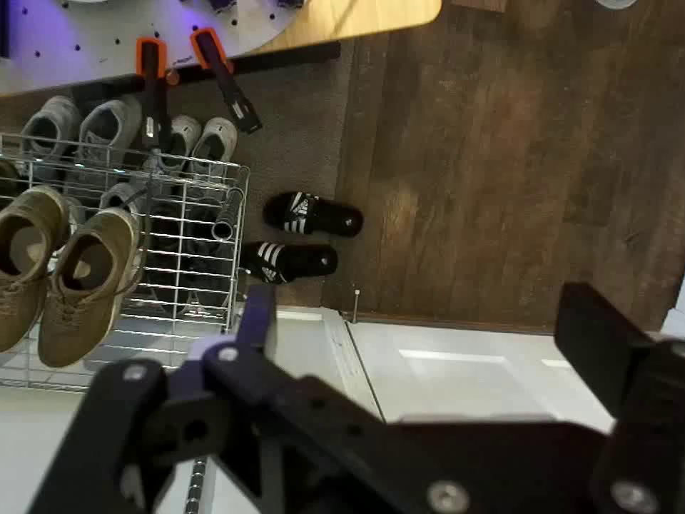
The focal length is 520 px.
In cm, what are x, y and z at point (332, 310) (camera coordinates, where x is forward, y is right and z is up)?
(165.6, -3.4, -17.1)

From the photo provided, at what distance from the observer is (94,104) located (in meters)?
1.141

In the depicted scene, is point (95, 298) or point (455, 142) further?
point (455, 142)

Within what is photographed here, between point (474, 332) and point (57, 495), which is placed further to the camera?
point (474, 332)

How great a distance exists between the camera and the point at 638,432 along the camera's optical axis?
0.087 metres

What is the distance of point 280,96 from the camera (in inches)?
57.80

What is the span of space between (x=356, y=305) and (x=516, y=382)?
54.1cm

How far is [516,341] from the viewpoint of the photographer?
163.0 cm

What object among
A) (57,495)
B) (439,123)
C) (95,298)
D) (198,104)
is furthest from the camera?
(439,123)

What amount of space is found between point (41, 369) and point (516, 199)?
1371 millimetres

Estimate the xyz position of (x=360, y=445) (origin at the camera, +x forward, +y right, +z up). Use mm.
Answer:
(83, 3, -30)

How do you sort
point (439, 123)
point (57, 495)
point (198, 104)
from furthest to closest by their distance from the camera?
point (439, 123), point (198, 104), point (57, 495)

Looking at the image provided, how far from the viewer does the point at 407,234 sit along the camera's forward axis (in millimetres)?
1635

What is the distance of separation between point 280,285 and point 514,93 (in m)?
0.906

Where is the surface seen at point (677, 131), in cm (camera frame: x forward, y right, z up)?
(169.4, 105.1, 39.4)

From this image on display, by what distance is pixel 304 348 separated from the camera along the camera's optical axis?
1.353m

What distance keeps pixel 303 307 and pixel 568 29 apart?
1.132m

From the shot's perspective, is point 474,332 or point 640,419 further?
point 474,332

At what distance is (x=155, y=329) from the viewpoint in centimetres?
108.0

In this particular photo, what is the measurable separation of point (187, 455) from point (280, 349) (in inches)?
48.43

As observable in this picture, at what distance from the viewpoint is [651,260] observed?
1798 mm

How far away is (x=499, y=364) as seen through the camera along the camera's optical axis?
143.3 cm

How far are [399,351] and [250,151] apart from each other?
27.62 inches
